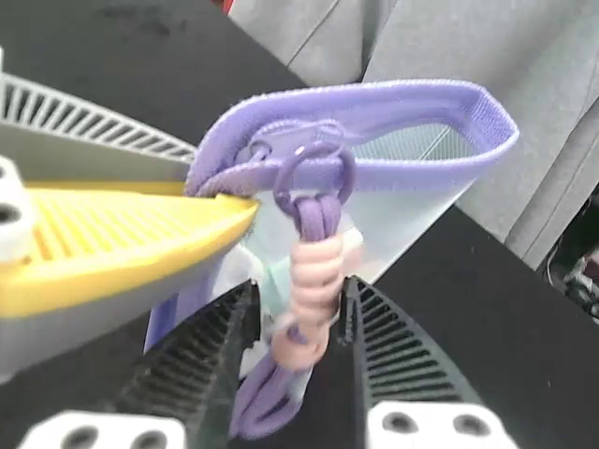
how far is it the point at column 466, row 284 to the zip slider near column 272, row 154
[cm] 30.7 centimetres
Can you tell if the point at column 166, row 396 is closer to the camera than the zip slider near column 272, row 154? Yes
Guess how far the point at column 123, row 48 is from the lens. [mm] 436 millimetres
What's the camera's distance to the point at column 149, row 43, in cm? 45.3 centimetres
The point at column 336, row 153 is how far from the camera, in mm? 129 millimetres
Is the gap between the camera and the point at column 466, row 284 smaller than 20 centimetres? No
